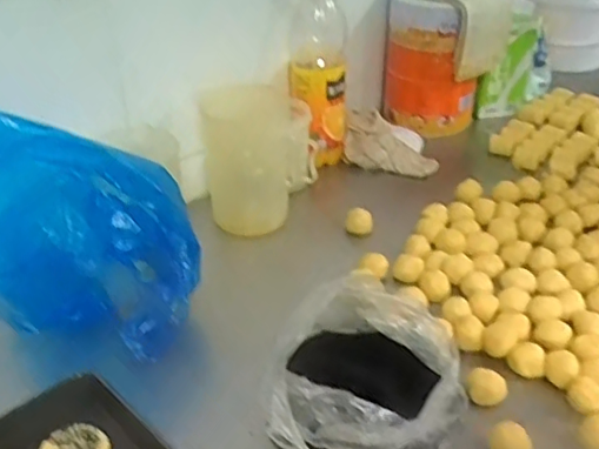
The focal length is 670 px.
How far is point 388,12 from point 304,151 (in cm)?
31.7

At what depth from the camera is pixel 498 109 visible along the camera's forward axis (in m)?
1.316

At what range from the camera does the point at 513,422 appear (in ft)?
2.318

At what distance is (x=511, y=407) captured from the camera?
0.716 meters

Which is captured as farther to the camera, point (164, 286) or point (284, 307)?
point (284, 307)

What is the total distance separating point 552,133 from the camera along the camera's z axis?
1235mm

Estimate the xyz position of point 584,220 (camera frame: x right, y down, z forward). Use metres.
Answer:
(0.426, -0.006, 1.005)

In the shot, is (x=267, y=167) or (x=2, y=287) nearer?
(x=2, y=287)

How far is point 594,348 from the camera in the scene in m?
0.792

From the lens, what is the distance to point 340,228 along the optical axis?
103.9 centimetres

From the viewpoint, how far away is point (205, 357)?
816mm

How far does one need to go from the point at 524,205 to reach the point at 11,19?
761 mm

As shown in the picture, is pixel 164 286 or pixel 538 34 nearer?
pixel 164 286

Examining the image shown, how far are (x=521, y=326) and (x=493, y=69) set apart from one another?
0.601 m

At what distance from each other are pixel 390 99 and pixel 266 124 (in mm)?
461

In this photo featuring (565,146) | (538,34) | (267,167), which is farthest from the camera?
(538,34)

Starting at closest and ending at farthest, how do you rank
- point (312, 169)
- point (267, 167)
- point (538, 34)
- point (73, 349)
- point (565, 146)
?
1. point (73, 349)
2. point (267, 167)
3. point (312, 169)
4. point (565, 146)
5. point (538, 34)

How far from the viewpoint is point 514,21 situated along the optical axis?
4.278ft

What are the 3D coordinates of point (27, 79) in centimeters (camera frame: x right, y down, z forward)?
(-33.9, -18.1, 84.3)

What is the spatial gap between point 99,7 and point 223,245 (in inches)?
14.97

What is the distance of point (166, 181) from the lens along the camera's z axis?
2.575 feet

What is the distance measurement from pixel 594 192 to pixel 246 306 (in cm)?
59.5

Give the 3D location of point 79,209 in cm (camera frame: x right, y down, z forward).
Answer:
(-23.7, -1.6, 72.5)
